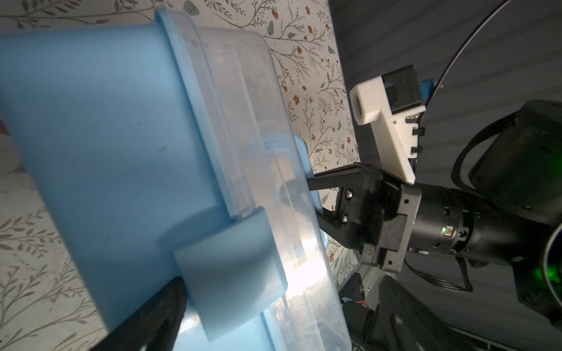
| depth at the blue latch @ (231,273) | 4 inches |
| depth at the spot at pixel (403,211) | 6 inches |
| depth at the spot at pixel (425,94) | 6 inches |
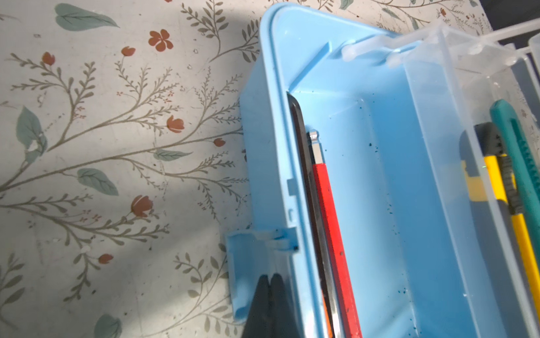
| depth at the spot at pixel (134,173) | 5 inches |
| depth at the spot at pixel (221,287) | 6 inches |
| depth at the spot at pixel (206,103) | 6 inches |
